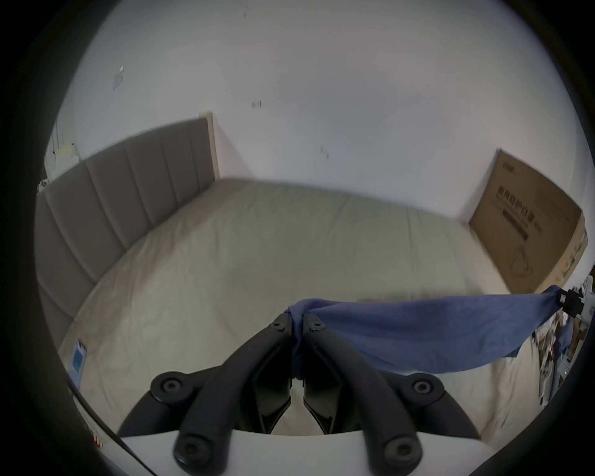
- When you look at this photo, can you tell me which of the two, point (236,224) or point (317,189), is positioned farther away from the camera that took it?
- point (317,189)
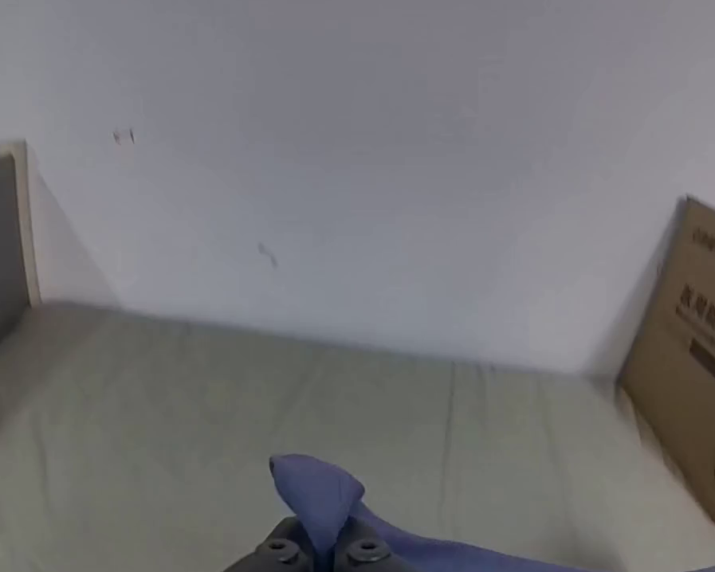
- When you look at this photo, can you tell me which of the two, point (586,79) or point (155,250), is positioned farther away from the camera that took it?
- point (155,250)
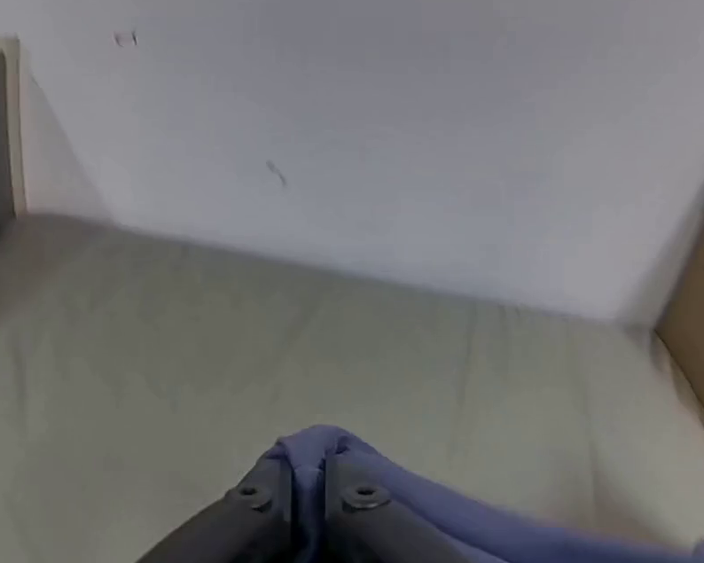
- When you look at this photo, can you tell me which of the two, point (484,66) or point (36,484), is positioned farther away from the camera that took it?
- point (484,66)
